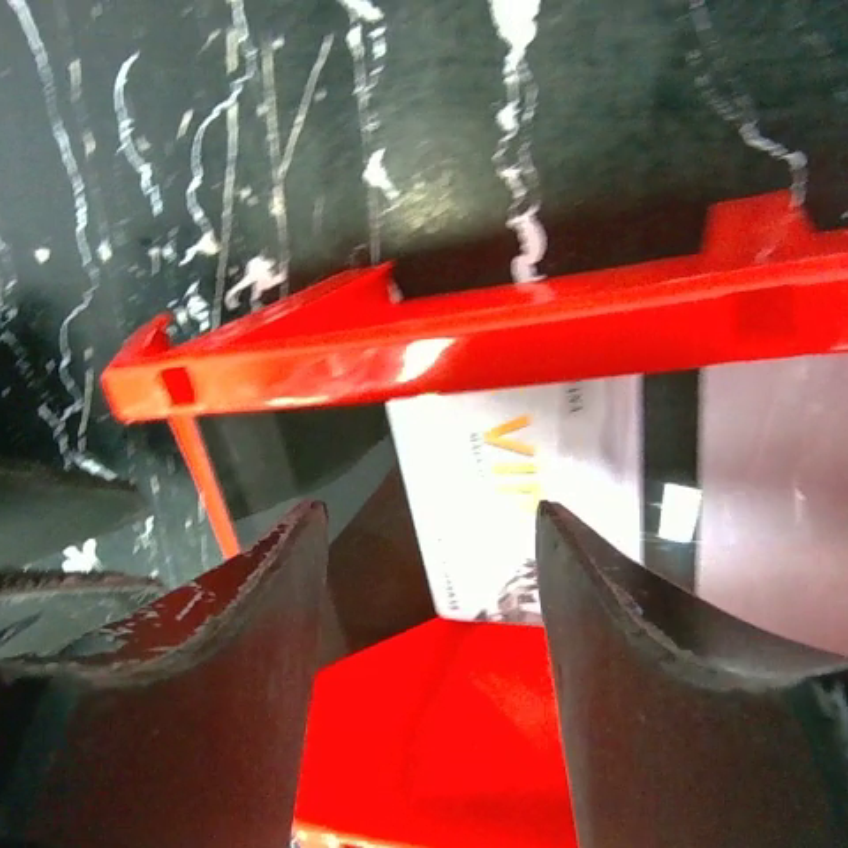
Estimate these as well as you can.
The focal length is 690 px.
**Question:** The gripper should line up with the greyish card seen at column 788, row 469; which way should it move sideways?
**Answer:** Right.

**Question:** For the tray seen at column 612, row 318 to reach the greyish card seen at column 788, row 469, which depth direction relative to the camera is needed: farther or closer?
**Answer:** Farther.

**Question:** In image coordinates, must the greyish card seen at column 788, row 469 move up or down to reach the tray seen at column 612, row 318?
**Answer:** Up.

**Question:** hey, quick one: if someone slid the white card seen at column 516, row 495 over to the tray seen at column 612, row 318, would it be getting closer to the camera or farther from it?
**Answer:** Closer.

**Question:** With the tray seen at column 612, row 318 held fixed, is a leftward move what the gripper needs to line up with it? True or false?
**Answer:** False.

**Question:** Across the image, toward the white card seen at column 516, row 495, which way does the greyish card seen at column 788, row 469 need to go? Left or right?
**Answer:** Left.

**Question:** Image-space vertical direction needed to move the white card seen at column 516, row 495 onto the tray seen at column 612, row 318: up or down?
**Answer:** Up.

